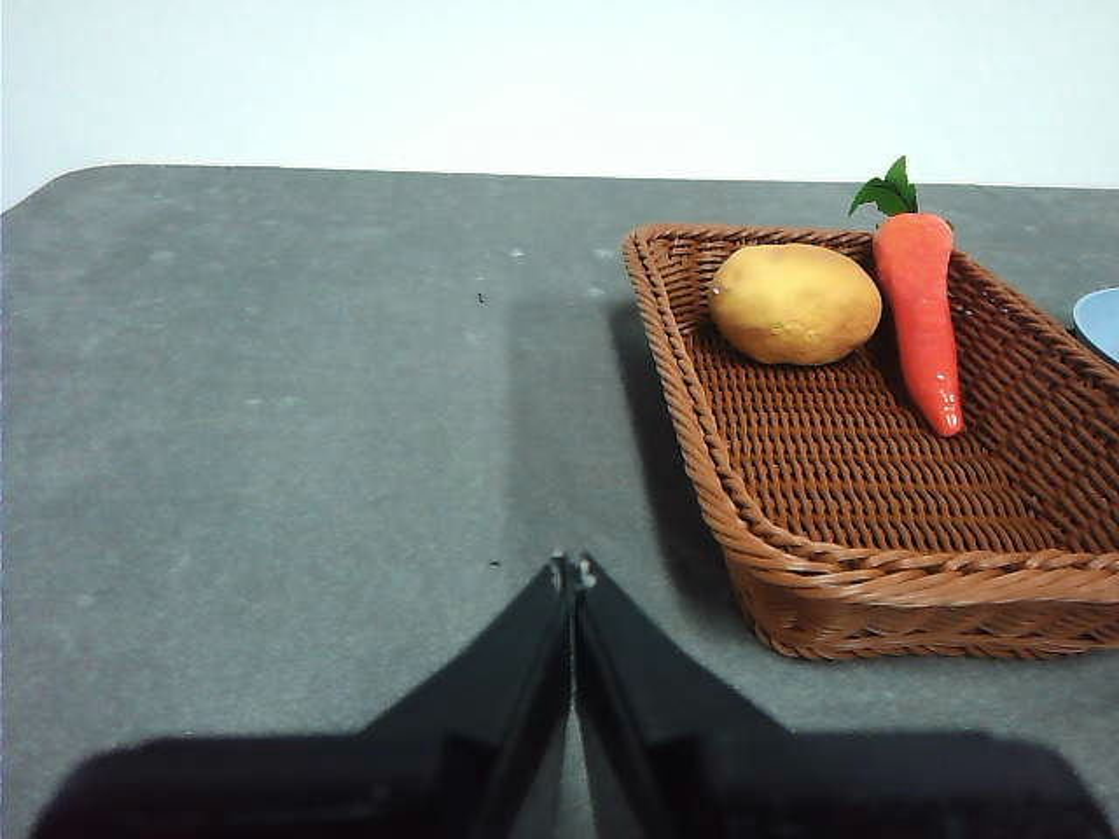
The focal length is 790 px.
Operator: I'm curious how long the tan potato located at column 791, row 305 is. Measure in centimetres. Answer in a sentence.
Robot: At its longest, the tan potato located at column 791, row 305 measures roughly 8.6 centimetres.
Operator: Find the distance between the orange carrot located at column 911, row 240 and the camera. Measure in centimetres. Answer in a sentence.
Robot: The orange carrot located at column 911, row 240 appears at a camera distance of 42.3 centimetres.
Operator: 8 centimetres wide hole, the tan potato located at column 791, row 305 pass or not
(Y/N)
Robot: Y
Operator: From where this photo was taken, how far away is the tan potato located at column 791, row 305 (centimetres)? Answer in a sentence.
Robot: The tan potato located at column 791, row 305 has a depth from the camera of 38.8 centimetres.
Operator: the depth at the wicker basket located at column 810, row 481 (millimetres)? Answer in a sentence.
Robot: Looking through the camera, the wicker basket located at column 810, row 481 is about 341 millimetres away.
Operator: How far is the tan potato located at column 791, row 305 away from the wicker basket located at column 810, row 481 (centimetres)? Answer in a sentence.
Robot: The real-world distance between the tan potato located at column 791, row 305 and the wicker basket located at column 810, row 481 is approximately 9.5 centimetres.
